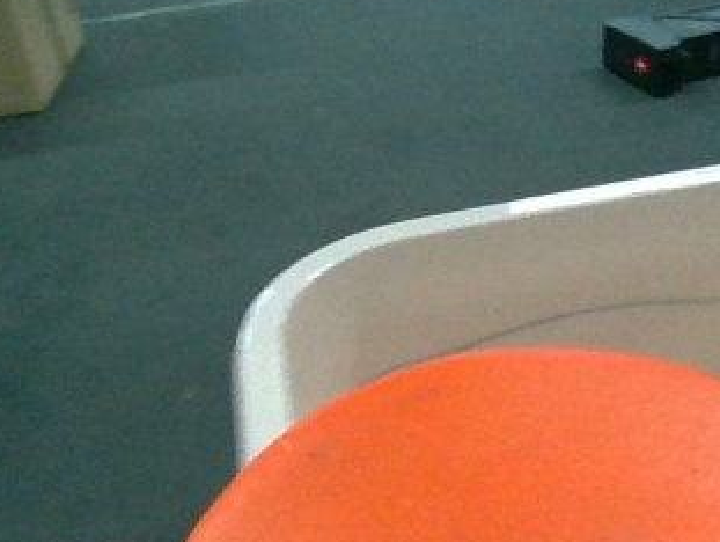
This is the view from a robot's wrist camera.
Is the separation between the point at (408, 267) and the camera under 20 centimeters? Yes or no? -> No.
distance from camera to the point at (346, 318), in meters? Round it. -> The camera is 0.31 meters from the point at (346, 318).
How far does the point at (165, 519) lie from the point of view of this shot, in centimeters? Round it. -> Depth: 44 centimeters.
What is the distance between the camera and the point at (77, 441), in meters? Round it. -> About 0.50 meters.
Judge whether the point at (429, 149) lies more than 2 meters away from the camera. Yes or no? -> No.
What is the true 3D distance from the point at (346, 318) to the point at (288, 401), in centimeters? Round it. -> roughly 7 centimeters
